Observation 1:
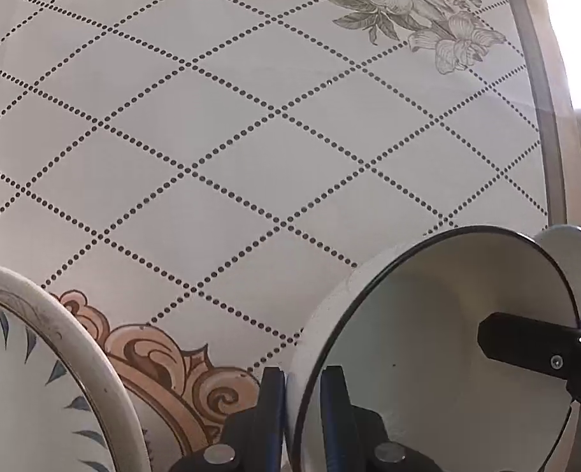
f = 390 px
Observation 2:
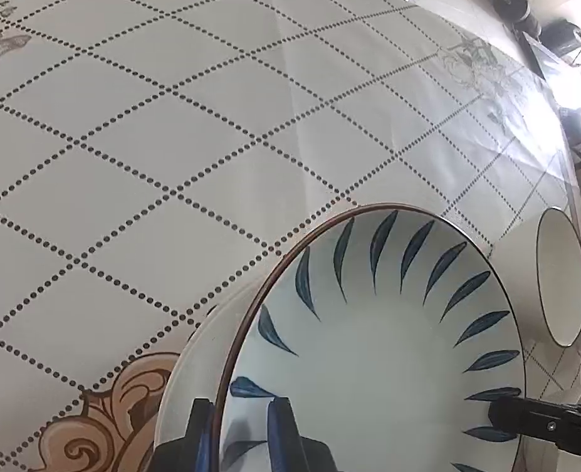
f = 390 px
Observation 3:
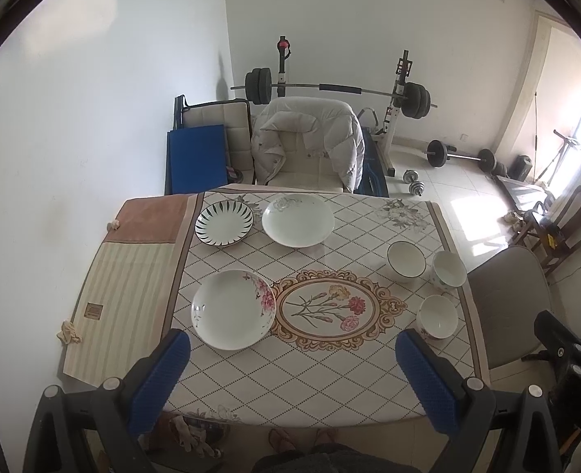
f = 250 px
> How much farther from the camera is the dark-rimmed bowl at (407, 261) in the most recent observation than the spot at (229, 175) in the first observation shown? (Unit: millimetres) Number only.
412
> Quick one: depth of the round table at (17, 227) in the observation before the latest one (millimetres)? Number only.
161
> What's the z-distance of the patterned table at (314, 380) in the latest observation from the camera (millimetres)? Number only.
456
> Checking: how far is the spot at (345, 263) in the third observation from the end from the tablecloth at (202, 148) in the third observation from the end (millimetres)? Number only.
104
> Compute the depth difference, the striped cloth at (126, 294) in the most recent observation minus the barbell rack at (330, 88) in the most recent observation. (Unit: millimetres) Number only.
-1110
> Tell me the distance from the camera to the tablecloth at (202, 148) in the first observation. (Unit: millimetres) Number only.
209
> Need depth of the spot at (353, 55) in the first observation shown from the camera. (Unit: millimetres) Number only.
226
